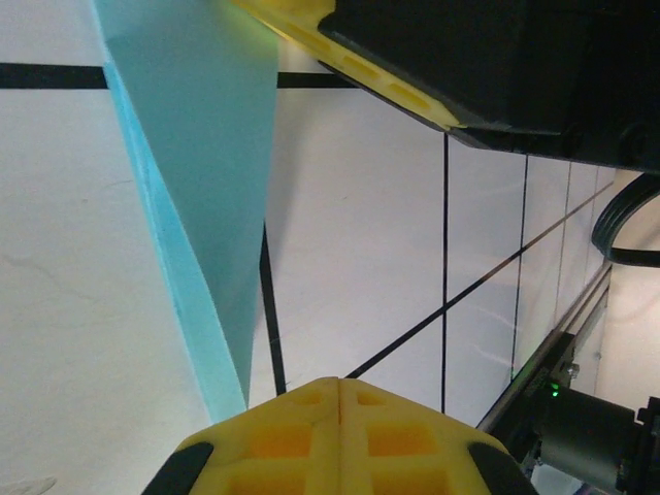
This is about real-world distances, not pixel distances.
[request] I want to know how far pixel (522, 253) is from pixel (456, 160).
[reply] A straight line from pixel (522, 253) to pixel (456, 160) would be 119 mm long.
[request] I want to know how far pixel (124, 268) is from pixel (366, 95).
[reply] A straight line from pixel (124, 268) to pixel (366, 95) would be 89 mm long.
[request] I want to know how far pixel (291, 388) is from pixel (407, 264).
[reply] A straight line from pixel (291, 388) to pixel (407, 264) would be 69 mm long.
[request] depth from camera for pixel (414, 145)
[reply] Looking through the camera, pixel (414, 145) is about 154 mm away.
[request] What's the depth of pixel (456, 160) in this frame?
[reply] Pixel (456, 160) has a depth from the camera of 181 mm.
